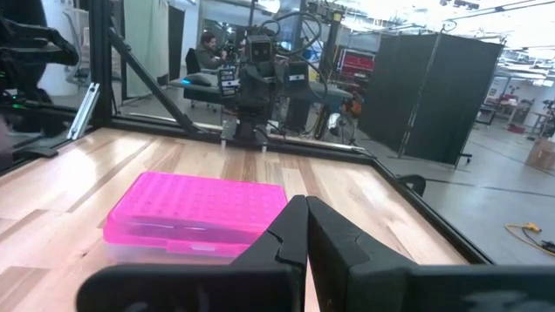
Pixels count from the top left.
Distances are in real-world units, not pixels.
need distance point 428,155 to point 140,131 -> approx. 13.3 feet
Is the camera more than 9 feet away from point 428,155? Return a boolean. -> true
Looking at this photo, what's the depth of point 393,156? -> approx. 13.1 feet
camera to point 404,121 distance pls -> approx. 12.7 feet
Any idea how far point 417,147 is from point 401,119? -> approx. 1.5 feet
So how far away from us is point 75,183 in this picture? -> approx. 1.5 feet
